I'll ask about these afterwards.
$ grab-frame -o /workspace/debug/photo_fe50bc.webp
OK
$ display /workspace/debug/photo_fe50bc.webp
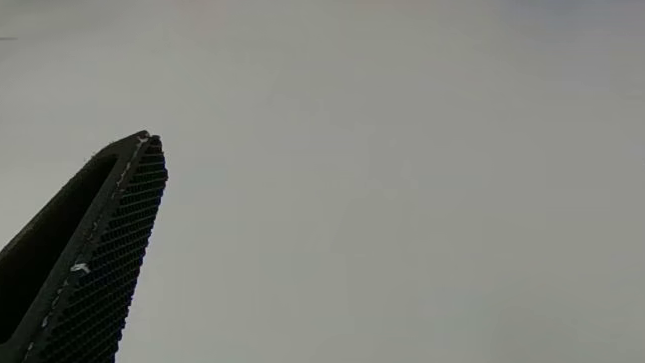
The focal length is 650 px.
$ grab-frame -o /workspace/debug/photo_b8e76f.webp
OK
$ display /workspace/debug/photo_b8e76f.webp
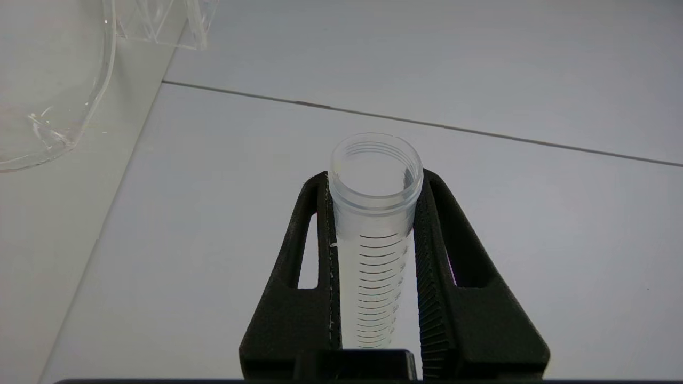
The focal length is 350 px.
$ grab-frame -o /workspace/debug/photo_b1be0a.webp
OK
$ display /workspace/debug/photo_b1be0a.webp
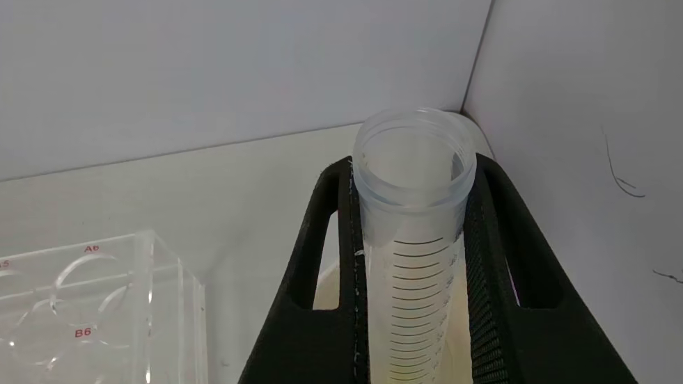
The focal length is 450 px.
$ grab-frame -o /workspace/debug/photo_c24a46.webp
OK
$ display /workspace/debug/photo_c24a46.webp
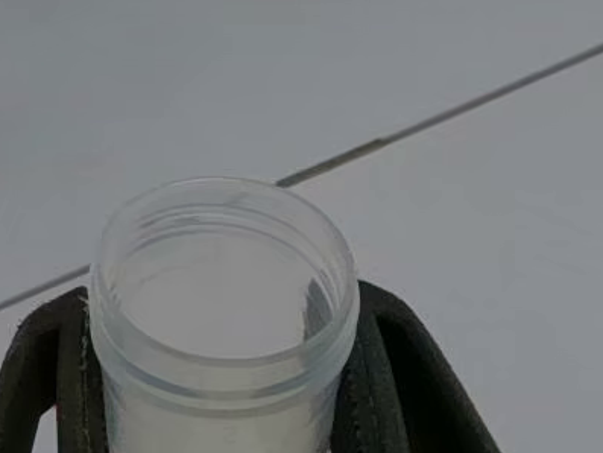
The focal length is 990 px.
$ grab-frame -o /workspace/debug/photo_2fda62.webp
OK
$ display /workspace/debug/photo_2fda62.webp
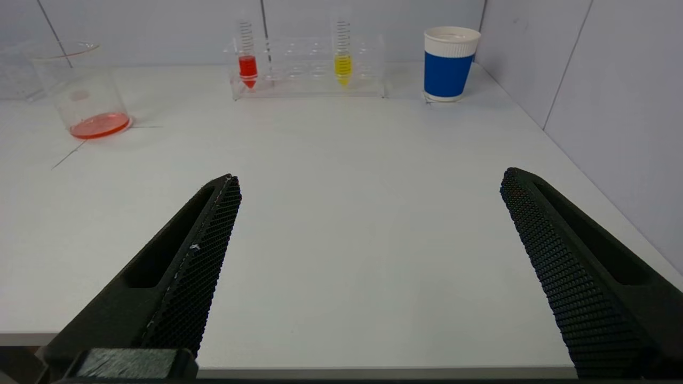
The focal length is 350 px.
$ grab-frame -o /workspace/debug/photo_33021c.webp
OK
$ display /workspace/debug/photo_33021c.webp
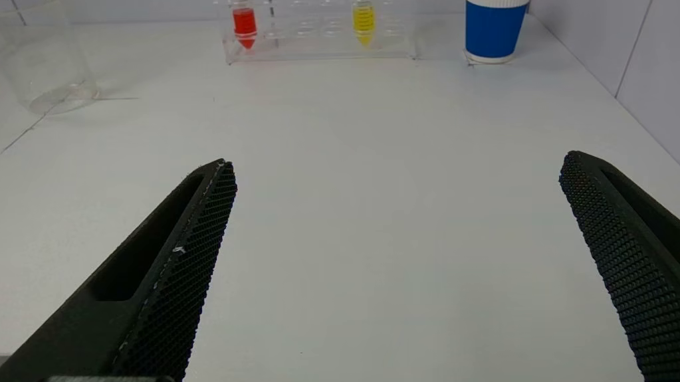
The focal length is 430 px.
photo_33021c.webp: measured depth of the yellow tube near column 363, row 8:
50.2 cm.
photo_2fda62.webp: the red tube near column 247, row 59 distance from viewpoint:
52.3 cm.
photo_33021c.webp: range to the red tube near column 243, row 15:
52.7 cm.
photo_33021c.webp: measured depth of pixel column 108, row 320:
7.4 cm.
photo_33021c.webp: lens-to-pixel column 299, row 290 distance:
26.9 cm.
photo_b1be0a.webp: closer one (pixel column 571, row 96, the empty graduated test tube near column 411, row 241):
The empty graduated test tube near column 411, row 241.
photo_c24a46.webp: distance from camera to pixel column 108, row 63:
47.4 cm.
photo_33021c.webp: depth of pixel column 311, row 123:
42.5 cm.
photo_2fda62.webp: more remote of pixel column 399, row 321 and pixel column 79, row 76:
Pixel column 79, row 76.
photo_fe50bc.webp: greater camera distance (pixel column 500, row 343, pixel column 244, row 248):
Pixel column 244, row 248.
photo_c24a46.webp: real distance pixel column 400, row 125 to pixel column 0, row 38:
24.0 cm.
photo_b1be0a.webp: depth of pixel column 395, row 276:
12.4 cm.
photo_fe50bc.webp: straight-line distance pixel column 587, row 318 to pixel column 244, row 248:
15.3 cm.
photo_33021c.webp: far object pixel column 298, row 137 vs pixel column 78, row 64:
Pixel column 78, row 64.
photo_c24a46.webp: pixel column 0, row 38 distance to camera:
51.7 cm.
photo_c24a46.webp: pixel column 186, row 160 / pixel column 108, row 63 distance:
8.1 cm.
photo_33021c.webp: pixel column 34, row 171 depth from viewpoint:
38.9 cm.
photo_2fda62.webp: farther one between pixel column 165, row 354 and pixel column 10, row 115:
Pixel column 10, row 115.
